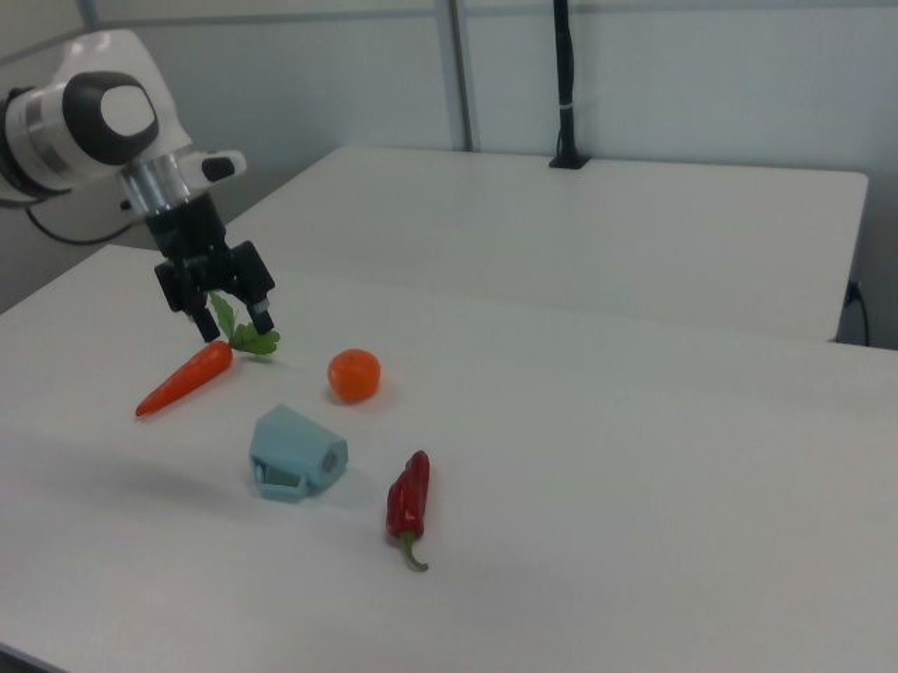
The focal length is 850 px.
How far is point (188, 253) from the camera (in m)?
0.921
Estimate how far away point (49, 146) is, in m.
0.787
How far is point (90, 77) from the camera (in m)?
0.800
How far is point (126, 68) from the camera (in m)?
0.852
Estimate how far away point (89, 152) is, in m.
0.788
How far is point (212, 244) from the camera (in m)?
0.929
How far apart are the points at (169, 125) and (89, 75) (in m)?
0.103
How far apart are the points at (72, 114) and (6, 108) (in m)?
0.086
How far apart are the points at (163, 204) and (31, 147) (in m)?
0.140
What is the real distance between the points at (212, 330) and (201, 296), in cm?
4.5
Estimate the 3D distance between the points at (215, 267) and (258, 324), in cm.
7.9
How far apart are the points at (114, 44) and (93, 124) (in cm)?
11.7
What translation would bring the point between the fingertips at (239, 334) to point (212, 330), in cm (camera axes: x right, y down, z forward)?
-3.8, -0.5, 2.3
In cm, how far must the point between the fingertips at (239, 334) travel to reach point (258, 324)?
5.2
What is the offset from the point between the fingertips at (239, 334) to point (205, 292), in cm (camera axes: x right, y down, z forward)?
-3.2, -4.8, -2.4
